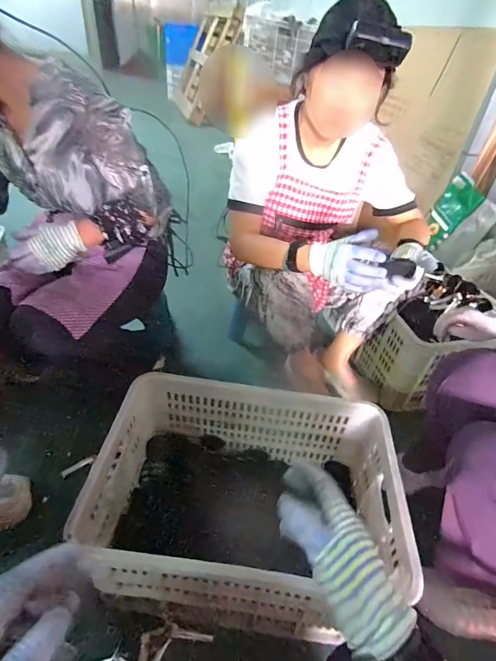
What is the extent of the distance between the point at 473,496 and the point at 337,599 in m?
0.376

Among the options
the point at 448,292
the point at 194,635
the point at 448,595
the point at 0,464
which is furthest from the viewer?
the point at 448,292

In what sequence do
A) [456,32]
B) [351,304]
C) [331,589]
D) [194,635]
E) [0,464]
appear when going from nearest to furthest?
[331,589], [0,464], [194,635], [351,304], [456,32]

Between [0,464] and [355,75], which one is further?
[355,75]

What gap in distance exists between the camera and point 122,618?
0.668 m

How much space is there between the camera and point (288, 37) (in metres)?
2.256

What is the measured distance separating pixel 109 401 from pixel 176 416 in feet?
0.894

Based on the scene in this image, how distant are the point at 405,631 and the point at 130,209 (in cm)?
83.7

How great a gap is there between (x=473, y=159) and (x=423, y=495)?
1.305 metres

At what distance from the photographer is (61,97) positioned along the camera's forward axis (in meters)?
0.719

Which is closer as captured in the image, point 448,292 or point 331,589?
point 331,589

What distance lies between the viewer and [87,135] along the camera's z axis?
75.1 cm

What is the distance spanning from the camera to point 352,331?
1061 mm

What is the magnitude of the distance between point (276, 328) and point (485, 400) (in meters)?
0.469

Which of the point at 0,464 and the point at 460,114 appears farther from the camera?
the point at 460,114

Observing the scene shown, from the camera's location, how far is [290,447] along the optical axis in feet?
2.878

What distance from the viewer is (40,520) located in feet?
2.810

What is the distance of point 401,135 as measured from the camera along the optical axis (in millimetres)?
2017

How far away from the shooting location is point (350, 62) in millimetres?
715

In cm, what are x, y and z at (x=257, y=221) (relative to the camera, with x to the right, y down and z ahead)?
(2.3, -26.5, 88.3)

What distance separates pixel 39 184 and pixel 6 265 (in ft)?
0.671

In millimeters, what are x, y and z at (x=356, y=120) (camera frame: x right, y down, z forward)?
(236, -458, 792)

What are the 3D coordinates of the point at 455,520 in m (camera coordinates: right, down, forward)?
(0.344, 0.314, 0.611)
